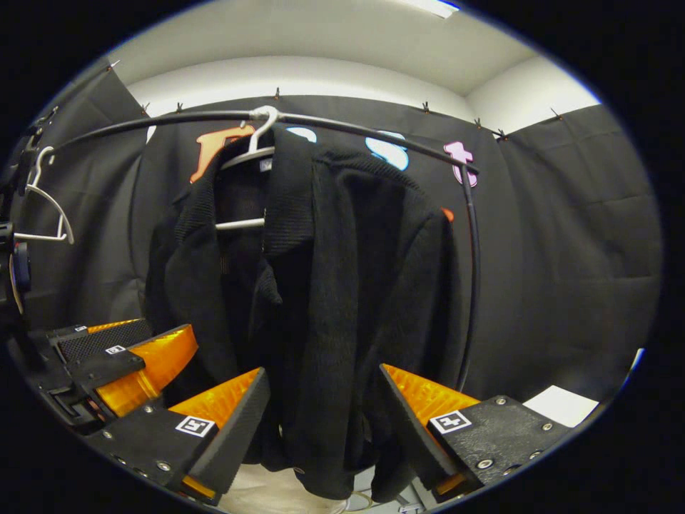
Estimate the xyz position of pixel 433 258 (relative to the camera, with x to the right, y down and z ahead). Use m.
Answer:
(0.076, 0.001, 0.179)

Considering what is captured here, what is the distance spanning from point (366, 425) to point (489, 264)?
104.0 cm

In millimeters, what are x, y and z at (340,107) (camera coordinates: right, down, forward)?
(12, -867, 931)

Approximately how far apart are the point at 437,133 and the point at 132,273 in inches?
65.73

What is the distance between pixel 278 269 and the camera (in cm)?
18.5

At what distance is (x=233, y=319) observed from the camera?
0.227 m

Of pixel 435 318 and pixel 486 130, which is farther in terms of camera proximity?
pixel 486 130

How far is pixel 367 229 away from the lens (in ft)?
0.657

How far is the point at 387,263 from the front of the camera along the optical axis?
0.644 feet

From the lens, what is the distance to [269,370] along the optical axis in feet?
0.694

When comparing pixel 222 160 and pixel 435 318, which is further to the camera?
pixel 222 160

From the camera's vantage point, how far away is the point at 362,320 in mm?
194

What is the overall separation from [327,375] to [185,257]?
206mm

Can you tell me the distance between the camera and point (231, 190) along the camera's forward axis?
0.257m

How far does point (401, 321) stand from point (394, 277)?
0.141 feet

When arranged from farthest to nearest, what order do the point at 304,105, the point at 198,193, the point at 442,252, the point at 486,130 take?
the point at 486,130, the point at 304,105, the point at 198,193, the point at 442,252

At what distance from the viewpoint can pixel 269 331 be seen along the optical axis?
0.197 meters

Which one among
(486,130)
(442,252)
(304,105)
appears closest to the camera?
(442,252)

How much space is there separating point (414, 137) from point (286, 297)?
114.6 centimetres

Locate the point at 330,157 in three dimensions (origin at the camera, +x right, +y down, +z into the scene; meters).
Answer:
(-0.010, -0.113, 0.207)

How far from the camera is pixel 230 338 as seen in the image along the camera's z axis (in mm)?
215

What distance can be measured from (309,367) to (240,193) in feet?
0.779

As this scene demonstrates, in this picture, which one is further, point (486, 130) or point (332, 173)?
point (486, 130)
